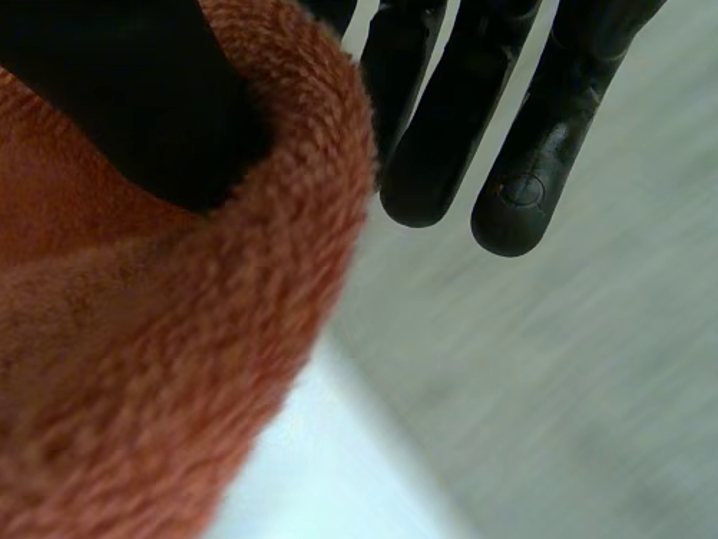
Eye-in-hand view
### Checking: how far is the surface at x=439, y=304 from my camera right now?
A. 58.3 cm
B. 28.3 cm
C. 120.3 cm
A. 58.3 cm

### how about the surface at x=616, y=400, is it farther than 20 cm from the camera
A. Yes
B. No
A. Yes

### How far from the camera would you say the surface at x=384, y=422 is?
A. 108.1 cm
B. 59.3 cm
B. 59.3 cm

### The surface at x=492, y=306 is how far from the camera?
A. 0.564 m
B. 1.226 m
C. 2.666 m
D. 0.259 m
A. 0.564 m

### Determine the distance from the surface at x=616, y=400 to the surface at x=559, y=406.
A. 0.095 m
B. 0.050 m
B. 0.050 m

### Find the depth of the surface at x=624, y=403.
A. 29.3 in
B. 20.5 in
B. 20.5 in

